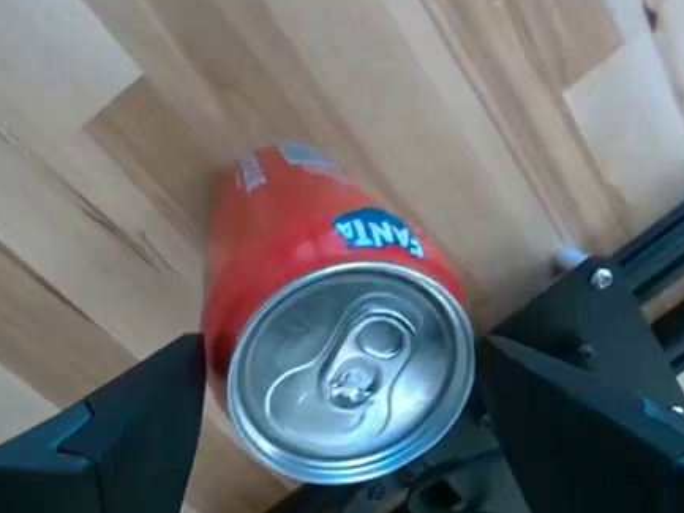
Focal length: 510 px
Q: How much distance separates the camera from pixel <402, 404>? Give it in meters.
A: 0.112 meters
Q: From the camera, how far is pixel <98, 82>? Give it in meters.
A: 0.184 meters
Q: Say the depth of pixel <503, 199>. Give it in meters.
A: 0.240 meters
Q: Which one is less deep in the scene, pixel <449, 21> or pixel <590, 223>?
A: pixel <449, 21>
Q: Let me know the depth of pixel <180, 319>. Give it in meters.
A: 0.224 meters
